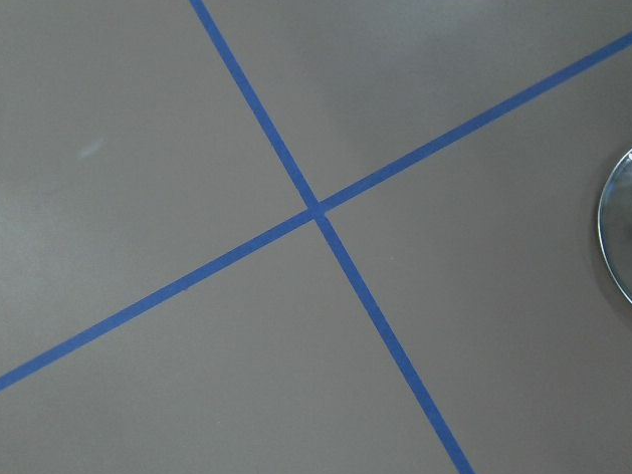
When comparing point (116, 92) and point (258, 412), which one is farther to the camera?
point (116, 92)

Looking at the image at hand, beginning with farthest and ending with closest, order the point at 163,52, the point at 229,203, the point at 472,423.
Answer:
the point at 163,52, the point at 229,203, the point at 472,423

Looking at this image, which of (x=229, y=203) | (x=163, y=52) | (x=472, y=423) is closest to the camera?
(x=472, y=423)

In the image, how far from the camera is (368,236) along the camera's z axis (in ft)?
1.251

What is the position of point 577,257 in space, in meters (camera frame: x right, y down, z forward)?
(0.208, 0.016, 0.371)

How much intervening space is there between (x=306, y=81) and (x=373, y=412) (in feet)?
0.917

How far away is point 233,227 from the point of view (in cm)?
38.7

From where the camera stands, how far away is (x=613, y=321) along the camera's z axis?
36.1 centimetres

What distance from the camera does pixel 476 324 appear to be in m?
0.365

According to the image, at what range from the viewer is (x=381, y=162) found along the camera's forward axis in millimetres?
392

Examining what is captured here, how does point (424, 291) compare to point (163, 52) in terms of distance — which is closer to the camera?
point (424, 291)

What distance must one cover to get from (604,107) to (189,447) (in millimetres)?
437

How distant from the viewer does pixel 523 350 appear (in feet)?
1.182

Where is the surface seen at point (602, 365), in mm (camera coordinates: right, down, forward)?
(220, 98, 356)

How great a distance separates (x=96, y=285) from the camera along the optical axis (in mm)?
384

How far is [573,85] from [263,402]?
367mm

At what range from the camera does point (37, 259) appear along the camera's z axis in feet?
1.278

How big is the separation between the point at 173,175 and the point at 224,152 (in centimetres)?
4.8

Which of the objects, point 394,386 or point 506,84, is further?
point 506,84

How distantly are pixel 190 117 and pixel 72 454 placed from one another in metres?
0.288

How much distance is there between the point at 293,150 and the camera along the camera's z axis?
397 millimetres

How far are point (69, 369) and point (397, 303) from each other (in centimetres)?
26.7

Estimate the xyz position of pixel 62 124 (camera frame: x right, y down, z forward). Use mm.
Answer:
(-222, -99, 410)
